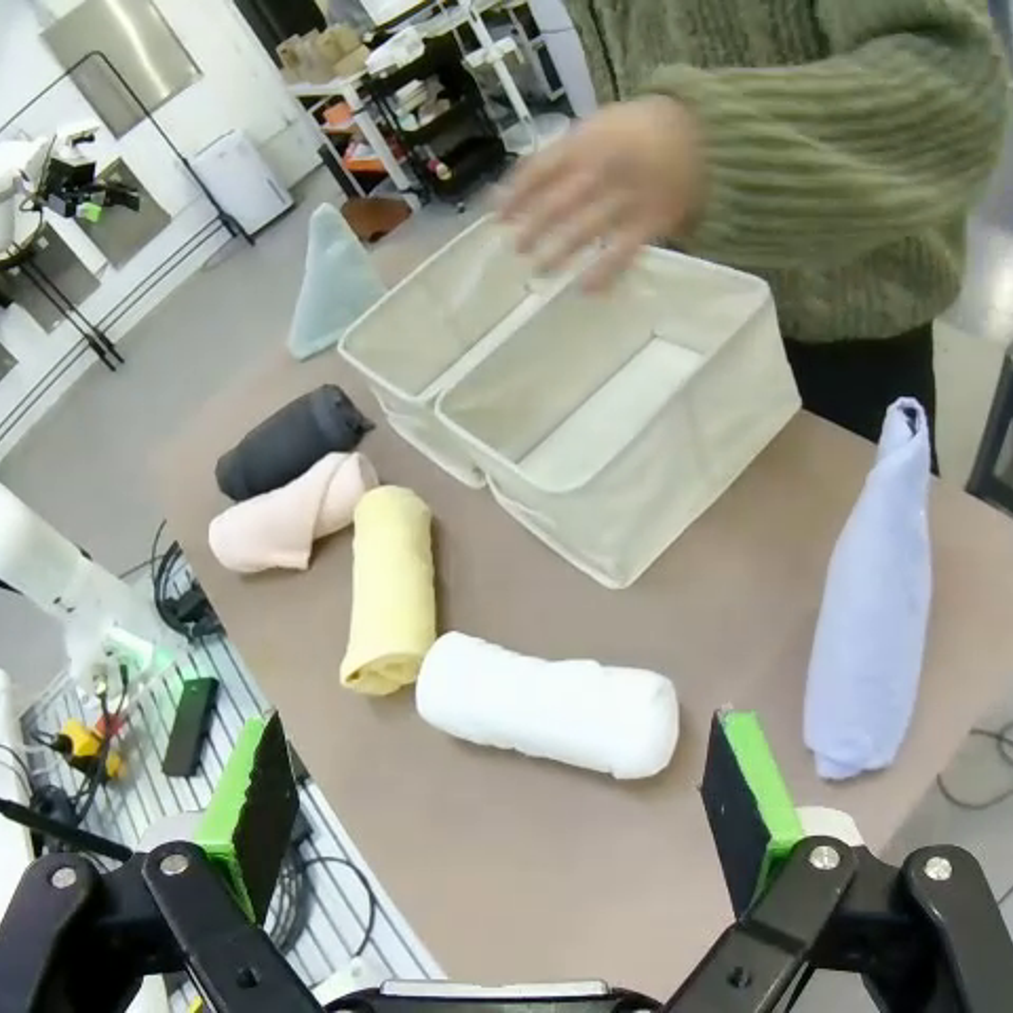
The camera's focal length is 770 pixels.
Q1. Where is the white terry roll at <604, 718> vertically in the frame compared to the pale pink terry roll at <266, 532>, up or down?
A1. Down

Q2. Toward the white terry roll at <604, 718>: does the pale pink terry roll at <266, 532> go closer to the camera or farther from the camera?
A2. Closer

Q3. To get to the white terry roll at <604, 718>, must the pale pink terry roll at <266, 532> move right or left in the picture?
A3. Right

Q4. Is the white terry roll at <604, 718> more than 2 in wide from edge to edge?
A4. Yep

